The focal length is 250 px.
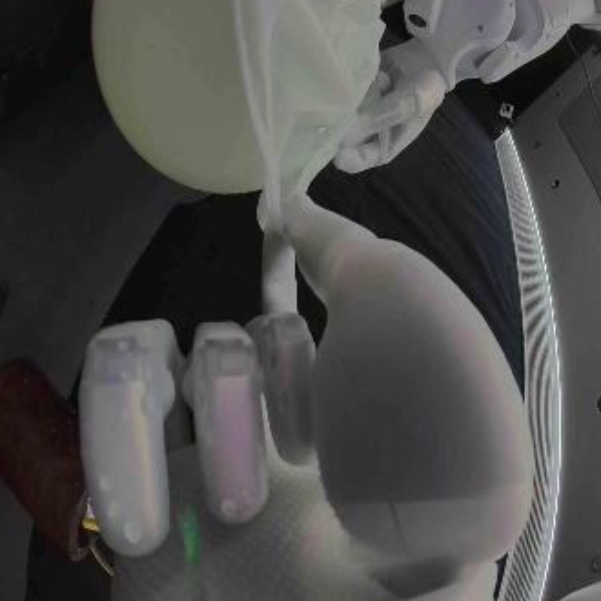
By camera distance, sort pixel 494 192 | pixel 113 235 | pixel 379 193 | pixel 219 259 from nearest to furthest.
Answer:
pixel 113 235, pixel 219 259, pixel 379 193, pixel 494 192

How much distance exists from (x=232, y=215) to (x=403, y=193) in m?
0.706

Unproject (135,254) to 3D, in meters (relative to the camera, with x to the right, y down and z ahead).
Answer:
(-0.199, -0.044, 0.257)

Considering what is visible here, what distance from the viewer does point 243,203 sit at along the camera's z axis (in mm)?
617

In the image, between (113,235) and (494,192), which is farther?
(494,192)

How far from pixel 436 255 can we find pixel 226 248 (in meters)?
0.814

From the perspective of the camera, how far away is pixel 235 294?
55.9cm

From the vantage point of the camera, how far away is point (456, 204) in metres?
1.088

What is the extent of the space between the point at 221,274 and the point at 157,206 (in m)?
0.299

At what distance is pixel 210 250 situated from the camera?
557mm

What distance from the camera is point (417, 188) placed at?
978mm

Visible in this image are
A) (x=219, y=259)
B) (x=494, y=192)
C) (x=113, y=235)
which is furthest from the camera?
(x=494, y=192)

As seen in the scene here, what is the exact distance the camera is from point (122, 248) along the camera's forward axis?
228 mm

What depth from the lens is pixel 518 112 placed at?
1501mm

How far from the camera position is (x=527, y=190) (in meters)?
1.317

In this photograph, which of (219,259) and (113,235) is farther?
(219,259)

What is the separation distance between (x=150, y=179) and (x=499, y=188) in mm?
2238

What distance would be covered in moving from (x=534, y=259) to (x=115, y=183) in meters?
1.977

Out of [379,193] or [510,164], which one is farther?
[510,164]

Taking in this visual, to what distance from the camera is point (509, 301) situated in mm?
1099

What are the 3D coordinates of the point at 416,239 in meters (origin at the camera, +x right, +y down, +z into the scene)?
(0.454, -0.194, 0.886)

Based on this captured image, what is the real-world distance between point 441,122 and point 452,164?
330 millimetres

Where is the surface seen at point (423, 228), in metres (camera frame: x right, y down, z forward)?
(0.509, -0.242, 0.922)
